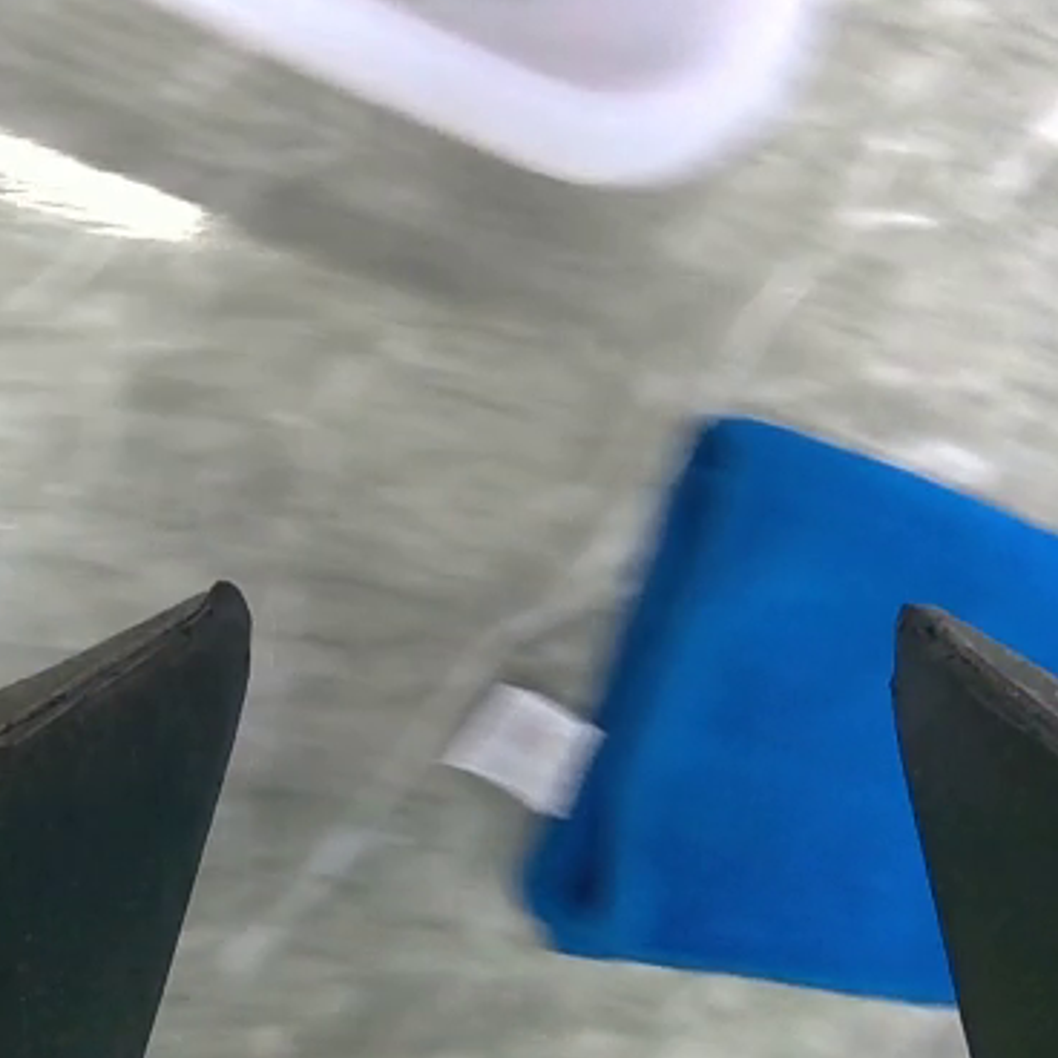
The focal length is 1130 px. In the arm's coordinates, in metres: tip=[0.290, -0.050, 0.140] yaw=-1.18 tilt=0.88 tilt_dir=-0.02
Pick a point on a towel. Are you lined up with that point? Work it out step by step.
Towel: pixel (734, 840)
Going straight down, the gripper lands at: (351, 514)
Gap right in the picture ≈ 0.108 m
Gap up in the picture ≈ -0.098 m
Picture right, in the arm's axes = (cos(yaw), sin(yaw)) = (cos(-1.18), sin(-1.18)) = (0.381, -0.925)
Picture up, in the arm's axes = (-sin(yaw), cos(yaw)) = (0.925, 0.381)
Move = gap right × picture right + gap up × picture up = 0.108 × (0.381, -0.925) + (-0.098) × (0.925, 0.381) = (-0.050, -0.137) m
New position = tip + move = (0.290, -0.050) + (-0.050, -0.137) = (0.240, -0.187) m
Length of the move = √((-0.050)² + (-0.137)²) = 0.146 m
Lined up (within 0.02 m)? 0.146 ≥ 0.02, so no
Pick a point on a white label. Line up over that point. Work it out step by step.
White label: pixel (521, 743)
Going straight down, the gripper lands at: (351, 514)
Gap right in the picture ≈ 0.043 m
Gap up in the picture ≈ -0.062 m
Picture right, in the arm's axes = (cos(yaw), sin(yaw)) = (cos(-1.18), sin(-1.18)) = (0.381, -0.925)
Picture up, in the arm's axes = (-sin(yaw), cos(yaw)) = (0.925, 0.381)
Move = gap right × picture right + gap up × picture up = 0.043 × (0.381, -0.925) + (-0.062) × (0.925, 0.381) = (-0.041, -0.063) m
New position = tip + move = (0.290, -0.050) + (-0.041, -0.063) = (0.249, -0.113) m
Length of the move = √((-0.041)² + (-0.063)²) = 0.075 m
Lined up before the move (within 0.02 m)? 0.075 ≥ 0.02, so no
